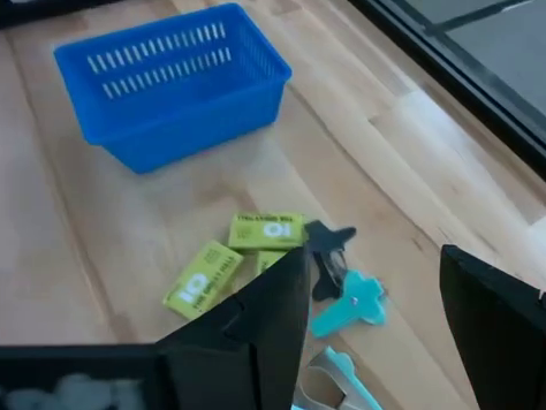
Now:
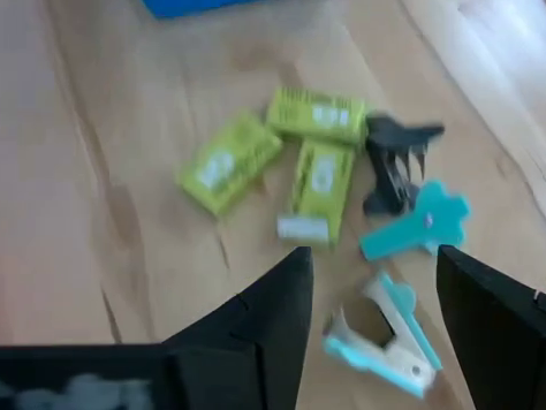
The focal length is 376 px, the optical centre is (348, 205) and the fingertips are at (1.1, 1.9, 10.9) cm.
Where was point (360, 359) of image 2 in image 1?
out of view
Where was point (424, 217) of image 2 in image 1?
[351, 298]
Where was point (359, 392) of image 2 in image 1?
out of view
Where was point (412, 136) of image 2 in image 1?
[338, 237]
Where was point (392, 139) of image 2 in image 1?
[323, 243]
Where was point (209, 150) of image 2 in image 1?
[187, 273]
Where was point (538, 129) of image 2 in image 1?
[445, 207]
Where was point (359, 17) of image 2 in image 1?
[294, 146]
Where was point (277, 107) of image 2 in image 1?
[235, 230]
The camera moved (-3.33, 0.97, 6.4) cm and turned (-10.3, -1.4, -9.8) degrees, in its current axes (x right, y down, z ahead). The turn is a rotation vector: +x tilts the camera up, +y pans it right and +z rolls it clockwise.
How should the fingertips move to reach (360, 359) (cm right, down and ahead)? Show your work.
In image 1: out of view, so can't triangulate
Depth by eye ≈ 16.1 cm
Right of the camera = (x - centre x) · depth / focal length = (360 - 348) · 16.1 / 376 = 0.5 cm
Down from the camera = (y - centre y) · depth / focal length = (359 - 205) · 16.1 / 376 = 6.6 cm
Offset = (right, down, depth) - fingertips = (0.5, 6.6, 16.1) - (1.1, 1.9, 10.9) = (-0.6, 4.7, 5.2) cm
If I closed now, would that point be between the fingertips? no
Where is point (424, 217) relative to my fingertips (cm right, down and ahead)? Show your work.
In image 1: (351, 298)
Lens distortion: small
Corrected for the turn = (351, 298) rotated by (10.3, 1.4, 9.8) degrees = (350, 229)
Parallax in x = 350 - 424 = -74 px
Pixels from centre = 350 - 348 = 2 px
Depth = (focal length · move right - pixels from centre · move ahead) / parallax = (376 · (-3.33) - 2 · 6.4) / (-74) = (-1252.08 - 12.8) / (-74) = -1264.88 / (-74) = 17.1 cm
Right of the camera = (x - centre x) · depth / focal length = (424 - 348) · 17.1 / 376 = 3.5 cm
Down from the camera = (y - centre y) · depth / focal length = (217 - 205) · 17.1 / 376 = 0.5 cm
Offset = (right, down, depth) - fingertips = (3.5, 0.5, 17.1) - (1.1, 1.9, 10.9) = (2.4, -1.4, 6.2) cm
If I closed now, would that point be between the fingertips? no
